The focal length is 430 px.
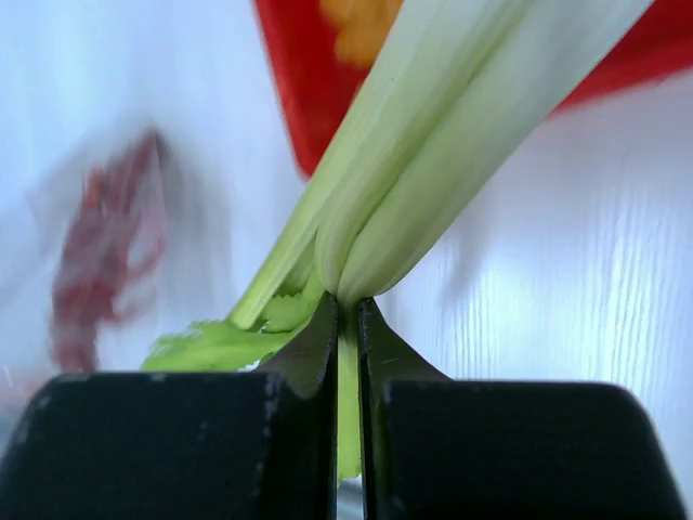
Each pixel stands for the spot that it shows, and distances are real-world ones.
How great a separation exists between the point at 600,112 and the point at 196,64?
370mm

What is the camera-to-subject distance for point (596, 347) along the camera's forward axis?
308 millimetres

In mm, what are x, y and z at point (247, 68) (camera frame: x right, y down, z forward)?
(-100, -185, 402)

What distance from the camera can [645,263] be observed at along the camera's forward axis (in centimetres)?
28.9

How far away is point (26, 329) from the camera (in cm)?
58.1

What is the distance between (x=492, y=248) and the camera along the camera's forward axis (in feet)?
1.080

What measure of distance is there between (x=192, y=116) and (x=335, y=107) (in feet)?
0.596

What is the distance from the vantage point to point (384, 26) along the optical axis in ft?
1.041

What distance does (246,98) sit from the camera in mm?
407

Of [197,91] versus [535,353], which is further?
[197,91]

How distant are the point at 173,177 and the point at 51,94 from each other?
0.751 ft

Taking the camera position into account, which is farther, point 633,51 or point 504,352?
point 504,352

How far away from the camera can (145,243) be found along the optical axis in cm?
46.0

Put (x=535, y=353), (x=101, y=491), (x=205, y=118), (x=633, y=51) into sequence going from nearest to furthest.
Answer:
(x=101, y=491) → (x=633, y=51) → (x=535, y=353) → (x=205, y=118)

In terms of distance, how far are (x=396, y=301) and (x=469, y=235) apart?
83 millimetres

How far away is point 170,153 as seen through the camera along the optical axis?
452 millimetres

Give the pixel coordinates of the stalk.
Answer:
[433,141]

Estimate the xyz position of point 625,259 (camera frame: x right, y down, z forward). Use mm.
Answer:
(191, -2, 293)

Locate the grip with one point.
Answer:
(388, 358)
